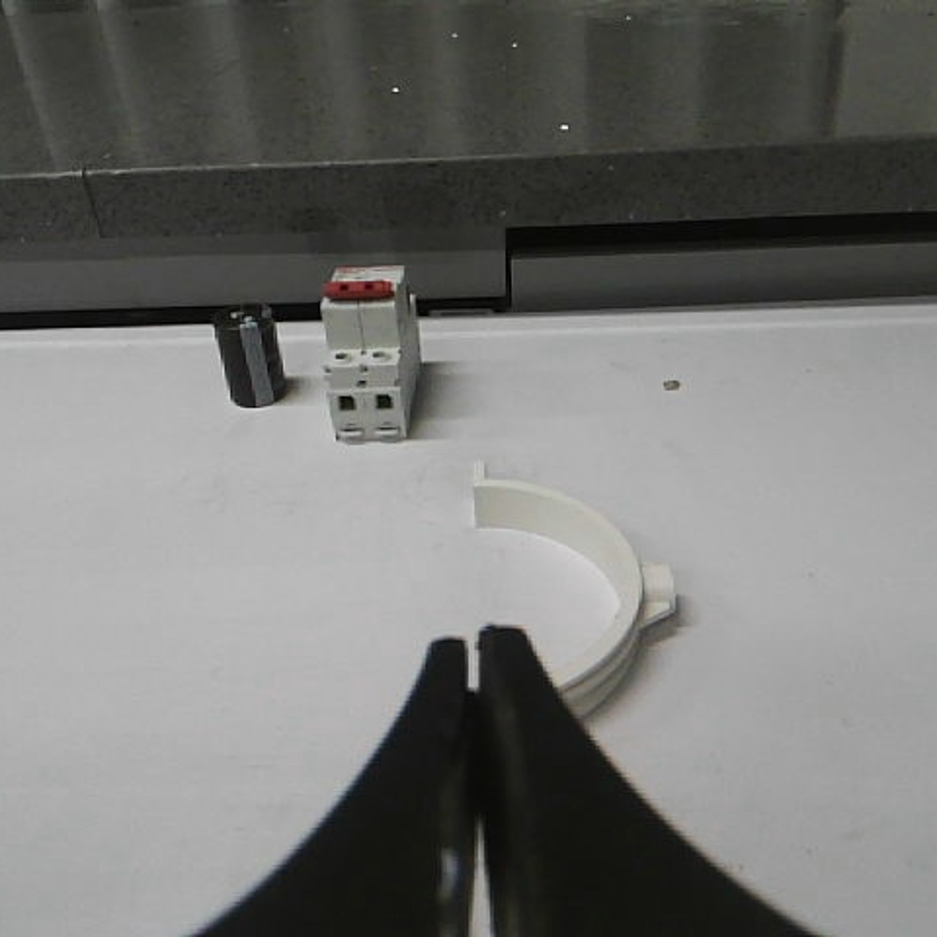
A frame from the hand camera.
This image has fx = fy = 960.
Query: Sideways, where's the small dark cylinder compared to the fingertips? Round it. Reply in plain English.
Result: Close to 0.11 m left.
Query: At what distance from the camera does the red switch appear? Round it. Reply in plain English.
Result: It's about 0.44 m away.
Query: Figure out whether the red switch lies left or right of the hand. Reply in plain English.
Result: Going by the photo, left.
Query: The small dark cylinder — how far ahead of the fingertips along the approach axis? Round it. Reply in plain English.
Result: Roughly 0.37 m.
